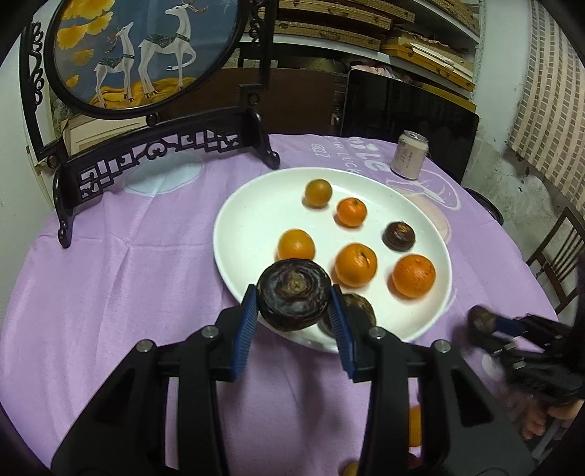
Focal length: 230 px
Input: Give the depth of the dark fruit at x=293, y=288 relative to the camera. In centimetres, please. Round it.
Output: 11 cm from the camera.
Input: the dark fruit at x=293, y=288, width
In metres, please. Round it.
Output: I'd estimate 0.04 m.
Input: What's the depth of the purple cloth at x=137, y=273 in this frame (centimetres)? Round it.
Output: The camera is 19 cm from the purple cloth at x=137, y=273.
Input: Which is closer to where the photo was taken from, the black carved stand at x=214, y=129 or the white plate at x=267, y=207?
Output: I'd say the white plate.
